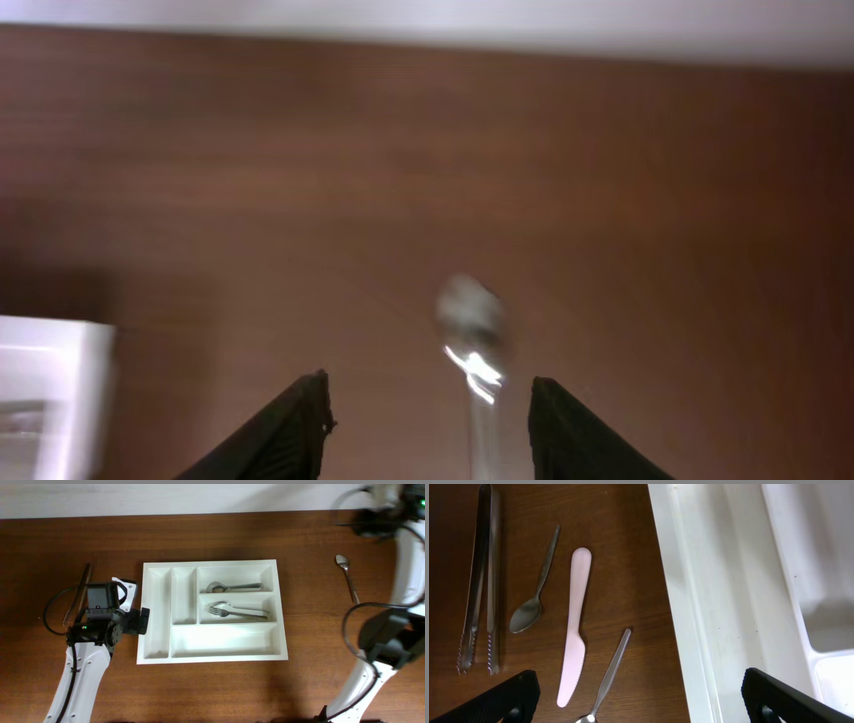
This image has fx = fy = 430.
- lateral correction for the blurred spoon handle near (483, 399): 4.2cm right
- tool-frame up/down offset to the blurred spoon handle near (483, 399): 15.9cm down
